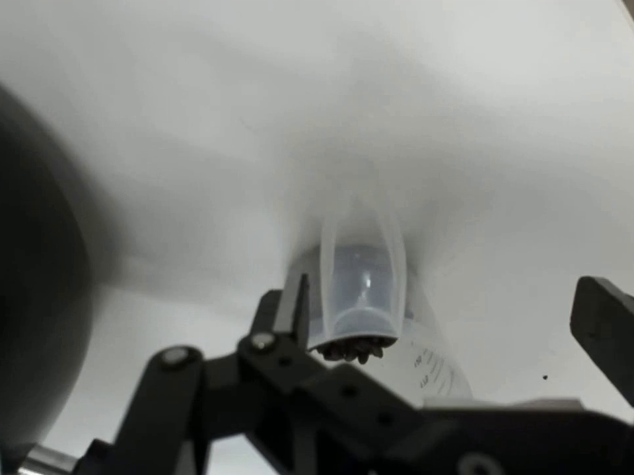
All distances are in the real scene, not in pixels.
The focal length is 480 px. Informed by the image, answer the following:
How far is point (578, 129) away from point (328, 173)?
11.5 cm

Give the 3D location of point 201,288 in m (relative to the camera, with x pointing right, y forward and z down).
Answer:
(-0.061, 0.261, 0.027)

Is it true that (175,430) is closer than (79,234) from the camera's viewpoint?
Yes

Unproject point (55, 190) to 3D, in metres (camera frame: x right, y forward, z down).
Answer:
(-0.115, 0.221, -0.021)

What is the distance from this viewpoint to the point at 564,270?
0.825 feet

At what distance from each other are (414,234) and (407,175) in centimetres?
3.3

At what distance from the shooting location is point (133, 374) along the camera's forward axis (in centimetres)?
29.1

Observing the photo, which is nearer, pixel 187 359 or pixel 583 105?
pixel 187 359

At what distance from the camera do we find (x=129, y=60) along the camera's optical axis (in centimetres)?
20.5

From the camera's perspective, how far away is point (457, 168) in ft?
0.734

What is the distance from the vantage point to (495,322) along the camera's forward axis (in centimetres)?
27.1

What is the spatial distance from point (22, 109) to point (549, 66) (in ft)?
0.741

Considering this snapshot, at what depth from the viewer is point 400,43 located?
0.196 meters

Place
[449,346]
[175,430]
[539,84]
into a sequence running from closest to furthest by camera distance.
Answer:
[175,430] < [539,84] < [449,346]

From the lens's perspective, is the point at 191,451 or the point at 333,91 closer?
the point at 191,451

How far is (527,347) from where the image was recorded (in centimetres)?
28.1

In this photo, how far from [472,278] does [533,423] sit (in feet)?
0.562

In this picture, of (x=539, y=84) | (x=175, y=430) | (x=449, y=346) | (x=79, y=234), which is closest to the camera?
(x=175, y=430)

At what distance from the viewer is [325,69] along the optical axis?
0.666 feet

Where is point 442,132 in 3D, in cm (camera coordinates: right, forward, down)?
(5.6, 21.5, -4.7)

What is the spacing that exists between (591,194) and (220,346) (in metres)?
0.212

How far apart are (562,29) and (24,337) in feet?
0.778

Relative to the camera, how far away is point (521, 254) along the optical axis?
9.74 inches
